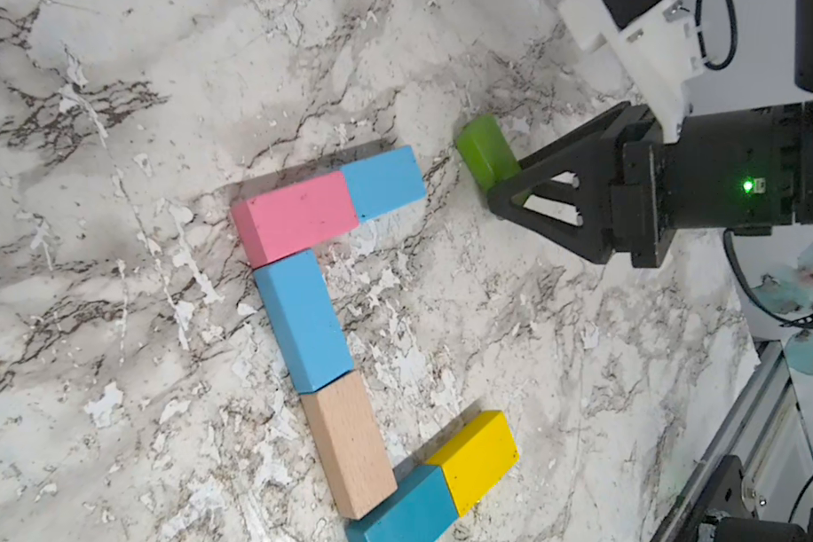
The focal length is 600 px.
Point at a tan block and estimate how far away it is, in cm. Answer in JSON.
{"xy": [342, 413], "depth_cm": 28.1}
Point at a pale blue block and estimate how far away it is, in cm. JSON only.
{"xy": [294, 288], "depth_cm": 27.5}
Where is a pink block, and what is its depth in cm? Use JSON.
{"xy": [300, 214], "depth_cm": 28.4}
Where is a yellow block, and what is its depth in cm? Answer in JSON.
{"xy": [477, 454], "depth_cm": 33.2}
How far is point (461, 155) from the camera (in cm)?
38.5
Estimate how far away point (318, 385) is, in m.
0.277
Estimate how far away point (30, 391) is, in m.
0.218
